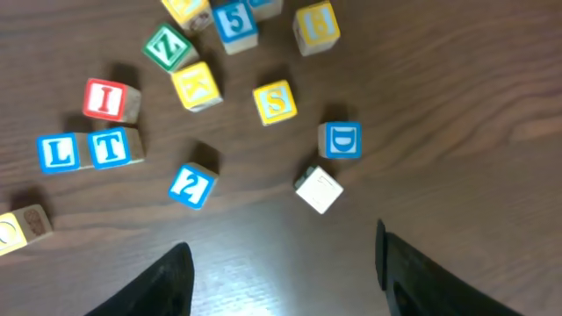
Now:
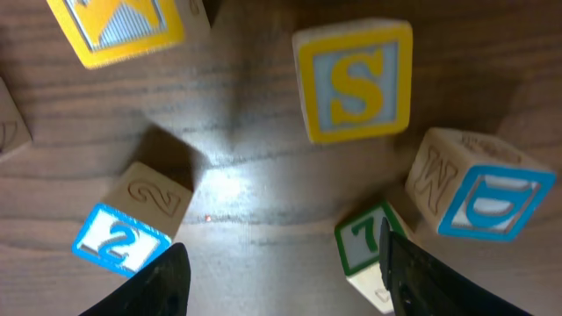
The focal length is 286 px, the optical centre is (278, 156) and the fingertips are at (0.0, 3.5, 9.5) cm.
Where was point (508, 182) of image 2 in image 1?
[345, 129]
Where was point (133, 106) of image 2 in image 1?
[191, 135]
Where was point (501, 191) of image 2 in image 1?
[344, 133]
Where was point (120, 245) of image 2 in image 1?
[190, 187]
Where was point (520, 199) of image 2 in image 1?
[353, 136]
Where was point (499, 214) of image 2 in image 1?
[348, 144]
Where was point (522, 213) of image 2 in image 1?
[357, 142]
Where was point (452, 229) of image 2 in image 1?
[332, 154]
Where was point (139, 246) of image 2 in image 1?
[198, 186]
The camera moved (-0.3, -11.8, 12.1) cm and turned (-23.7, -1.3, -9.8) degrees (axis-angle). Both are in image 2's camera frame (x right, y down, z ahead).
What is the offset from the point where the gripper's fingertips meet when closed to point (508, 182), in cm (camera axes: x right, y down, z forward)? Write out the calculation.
In image 1: (345, 129)
Lens distortion: small
Without the rotation = (345, 129) rotated by (23.7, 1.3, 9.8) degrees = (376, 12)
Shift in y = 12 - 182 = -170 px
Pixels from centre = 12 - 156 = -144 px
Depth = (focal length · move down - pixels from centre · move ahead) / shift = (286 · (-11.8) - (-144) · 12.1) / (-170) = (-3374.8 - (-1742.4)) / (-170) = -1632.4 / (-170) = 9.6 cm
Right of the camera = (x - centre x) · depth / focal length = (508 - 278) · 9.6 / 286 = 7.7 cm
Down from the camera = (y - centre y) · depth / focal length = (182 - 156) · 9.6 / 286 = 0.9 cm
From the fingertips = (right, down, depth) - fingertips = (7.7, 0.9, 9.6) - (0.0, 3.5, 9.5) = (7.7, -2.6, 0.1) cm
If I closed now, would that point be between the fingertips? no
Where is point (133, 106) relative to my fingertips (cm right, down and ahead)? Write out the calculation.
In image 1: (191, 135)
Lens distortion: small
Without the rotation = (191, 135) rotated by (23.7, 1.3, 9.8) degrees = (203, -11)
Shift in y = -11 - 106 = -117 px
Pixels from centre = -11 - 156 = -167 px
Depth = (focal length · move down - pixels from centre · move ahead) / shift = (286 · (-11.8) - (-167) · 12.1) / (-117) = (-3374.8 - (-2020.7)) / (-117) = -1354.1 / (-117) = 11.6 cm
Right of the camera = (x - centre x) · depth / focal length = (133 - 278) · 11.6 / 286 = -5.9 cm
Down from the camera = (y - centre y) · depth / focal length = (106 - 156) · 11.6 / 286 = -2.0 cm
From the fingertips = (right, down, depth) - fingertips = (-5.9, -2.0, 11.6) - (0.0, 3.5, 9.5) = (-5.9, -5.5, 2.1) cm
If I closed now, would that point be between the fingertips? no
